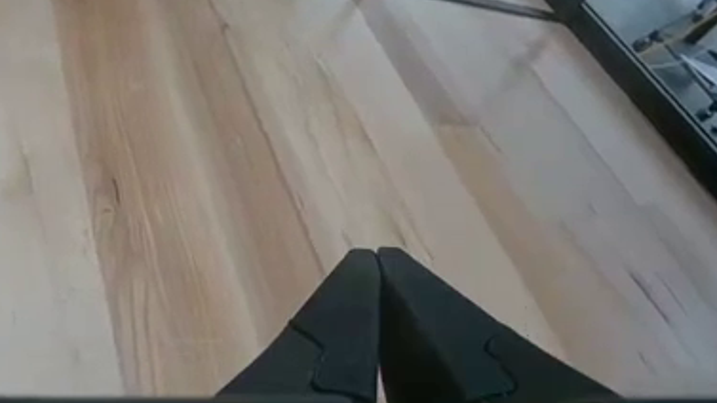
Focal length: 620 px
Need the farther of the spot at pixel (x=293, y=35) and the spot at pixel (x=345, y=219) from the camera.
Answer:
the spot at pixel (x=293, y=35)
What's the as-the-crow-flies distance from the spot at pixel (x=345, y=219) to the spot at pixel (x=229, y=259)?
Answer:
2.2 in
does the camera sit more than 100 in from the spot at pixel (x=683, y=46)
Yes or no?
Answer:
yes
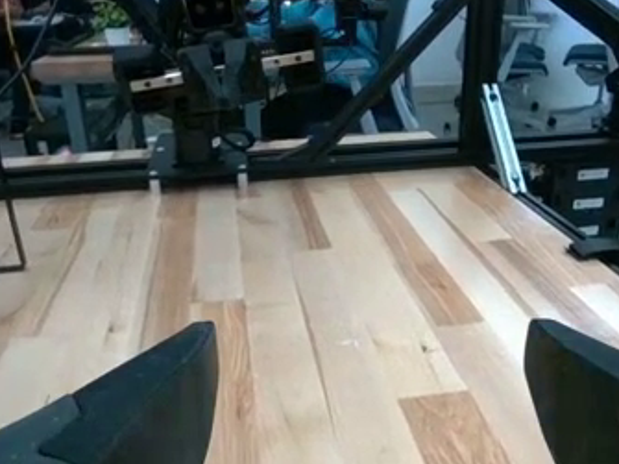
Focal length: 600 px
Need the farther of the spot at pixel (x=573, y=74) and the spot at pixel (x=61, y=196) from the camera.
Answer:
the spot at pixel (x=573, y=74)
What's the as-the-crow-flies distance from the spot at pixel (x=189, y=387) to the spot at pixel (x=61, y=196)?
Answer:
28.2 in
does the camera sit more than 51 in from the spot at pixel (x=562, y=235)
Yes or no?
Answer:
no
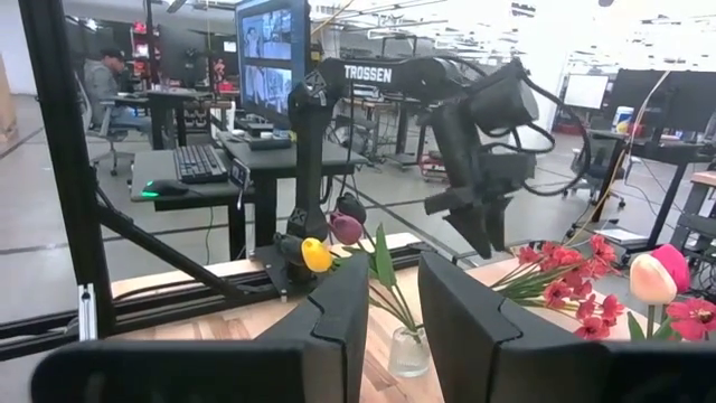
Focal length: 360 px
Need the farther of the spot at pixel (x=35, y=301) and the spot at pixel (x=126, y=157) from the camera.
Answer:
the spot at pixel (x=126, y=157)
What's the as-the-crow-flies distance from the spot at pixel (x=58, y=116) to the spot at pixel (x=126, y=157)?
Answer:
155.1 in
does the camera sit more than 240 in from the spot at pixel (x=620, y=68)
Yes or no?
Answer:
no
